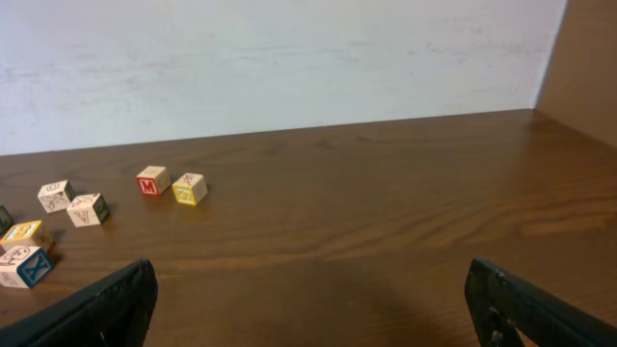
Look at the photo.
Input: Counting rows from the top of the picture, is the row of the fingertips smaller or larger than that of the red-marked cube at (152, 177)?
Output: The row number is larger for the fingertips.
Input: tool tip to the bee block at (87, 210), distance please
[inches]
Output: It measures 15 inches.
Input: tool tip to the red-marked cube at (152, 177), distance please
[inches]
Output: It measures 15 inches.
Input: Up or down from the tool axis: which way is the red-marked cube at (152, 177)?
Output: It's down in the gripper's frame.
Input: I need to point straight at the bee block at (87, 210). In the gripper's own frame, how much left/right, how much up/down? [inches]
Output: It's 11 inches left and 5 inches down in the gripper's frame.
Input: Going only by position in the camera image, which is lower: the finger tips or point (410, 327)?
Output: In the camera image, point (410, 327) appears lower than the finger tips.
